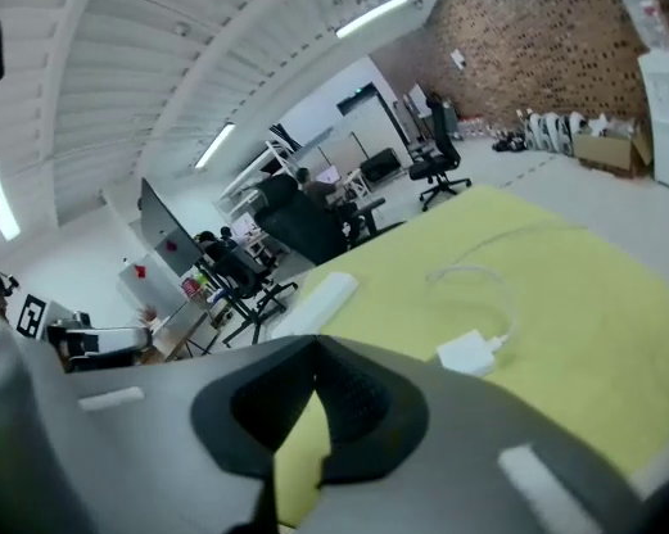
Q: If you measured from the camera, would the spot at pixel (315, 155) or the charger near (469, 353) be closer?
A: The charger near (469, 353).
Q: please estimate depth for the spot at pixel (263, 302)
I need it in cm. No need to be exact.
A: About 227 cm.
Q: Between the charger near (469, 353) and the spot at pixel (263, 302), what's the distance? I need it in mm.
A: About 2340 mm.
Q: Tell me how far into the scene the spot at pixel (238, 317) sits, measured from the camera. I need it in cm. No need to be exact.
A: About 265 cm.
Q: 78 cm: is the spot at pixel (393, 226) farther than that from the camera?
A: Yes.
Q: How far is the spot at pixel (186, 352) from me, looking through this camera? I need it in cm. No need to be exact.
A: About 207 cm.
